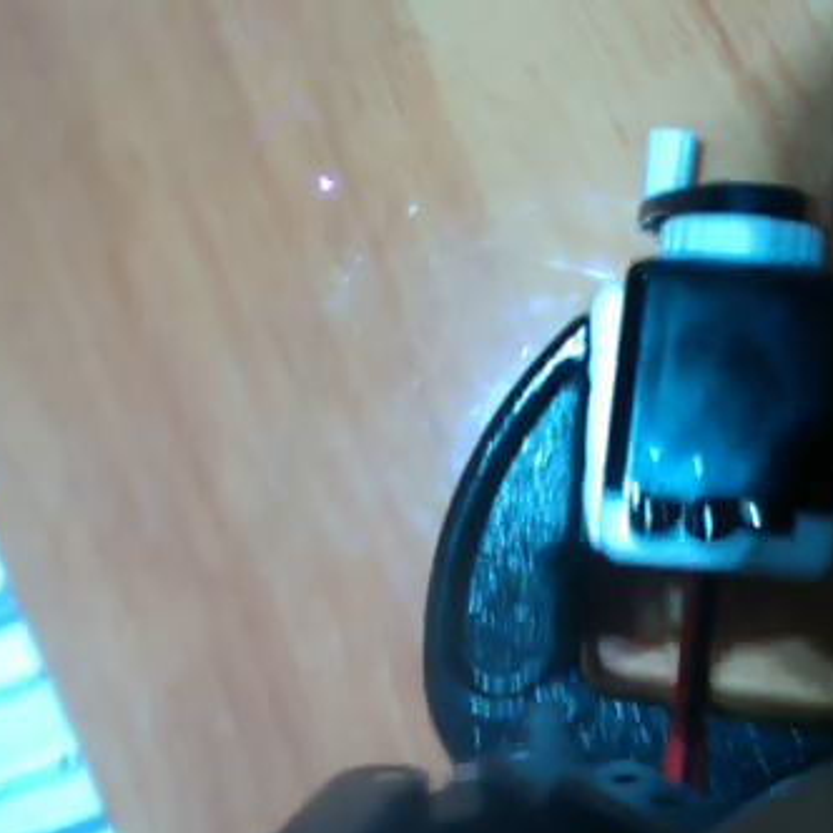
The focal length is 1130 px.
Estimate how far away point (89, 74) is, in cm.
29.8
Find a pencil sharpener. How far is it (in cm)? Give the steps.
Position in the image: (726, 324)
Endpoints: (713, 572), (733, 183)
Span in the image = sqrt((733 - 713)**2 + (572 - 183)**2) = 390 px
True span ~ 7.4 cm
Distance from the camera = focal length * true span / span in the image = 1130 * 7.4 / 390 = 21.4 cm
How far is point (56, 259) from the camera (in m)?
0.30
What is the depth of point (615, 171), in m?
0.29
